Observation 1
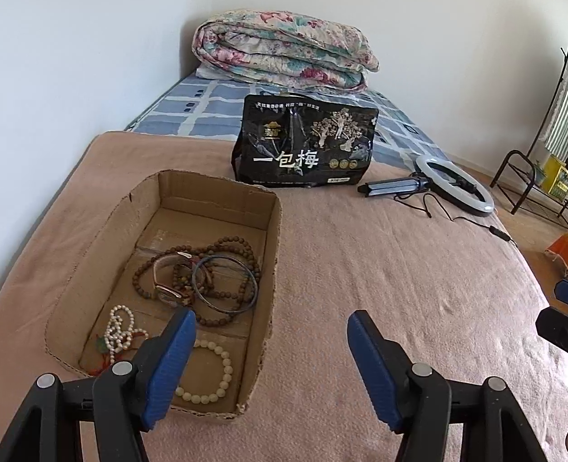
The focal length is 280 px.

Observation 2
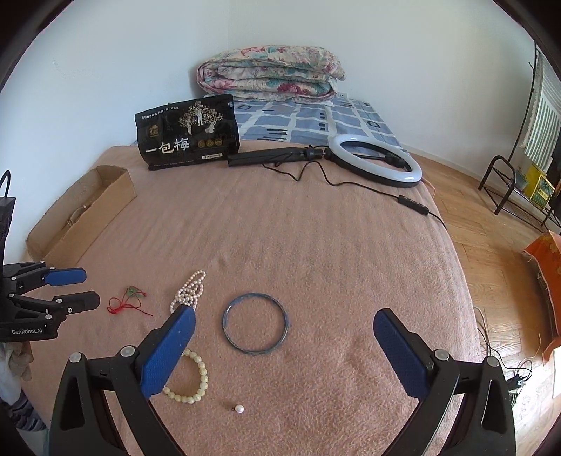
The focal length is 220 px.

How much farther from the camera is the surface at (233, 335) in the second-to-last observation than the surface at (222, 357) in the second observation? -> 2.4 in.
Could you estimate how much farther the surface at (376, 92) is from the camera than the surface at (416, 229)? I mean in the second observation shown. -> Approximately 32.0 in.
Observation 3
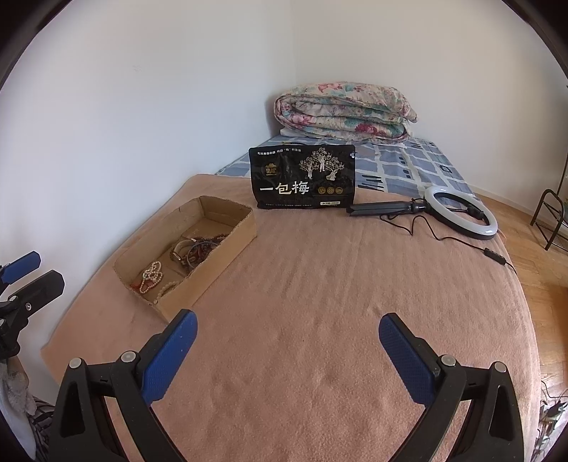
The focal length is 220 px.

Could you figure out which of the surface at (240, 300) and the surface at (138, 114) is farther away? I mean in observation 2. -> The surface at (138, 114).
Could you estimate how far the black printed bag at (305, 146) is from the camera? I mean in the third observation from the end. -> Approximately 17.1 in.
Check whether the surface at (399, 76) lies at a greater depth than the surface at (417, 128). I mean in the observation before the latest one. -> No.
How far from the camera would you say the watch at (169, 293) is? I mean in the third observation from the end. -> Approximately 9.7 in.
